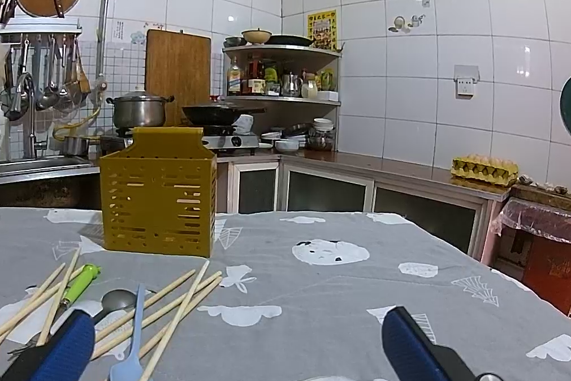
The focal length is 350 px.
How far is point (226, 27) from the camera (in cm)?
207.8
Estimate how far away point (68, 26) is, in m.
1.42
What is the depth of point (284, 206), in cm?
180.7
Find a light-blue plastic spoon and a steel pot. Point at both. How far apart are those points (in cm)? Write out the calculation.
Light-blue plastic spoon: pixel (134, 374), depth ~ 22.6 cm
Steel pot: pixel (141, 111), depth ~ 146.2 cm
Difference in the image plane ~ 64.9 cm
Depth difference = 146.2 - 22.6 = 123.6 cm
Straight-line distance = sqrt(difference in the image plane**2 + depth difference**2) = sqrt(64.9**2 + 123.6**2) = 139.6 cm
